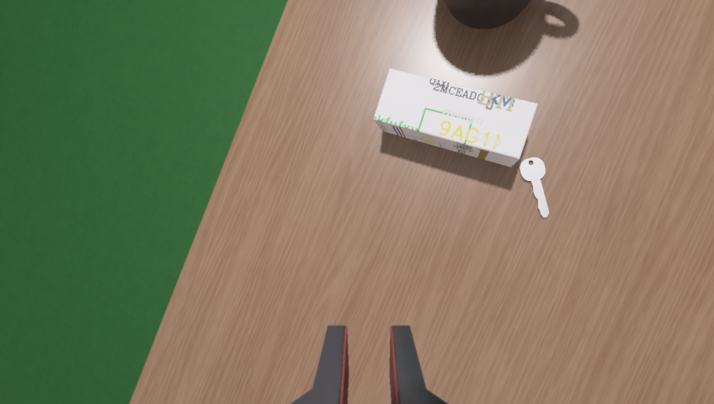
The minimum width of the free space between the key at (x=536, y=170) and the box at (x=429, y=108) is 6 mm.
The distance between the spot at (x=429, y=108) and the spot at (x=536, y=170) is 100 mm.
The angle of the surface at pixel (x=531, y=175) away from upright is 89°.
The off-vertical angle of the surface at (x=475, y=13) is 6°.
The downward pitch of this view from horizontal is 76°.
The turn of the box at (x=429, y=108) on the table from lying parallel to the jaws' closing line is 19°.
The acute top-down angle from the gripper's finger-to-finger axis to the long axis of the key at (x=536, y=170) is 78°.
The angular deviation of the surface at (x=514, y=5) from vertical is 6°.
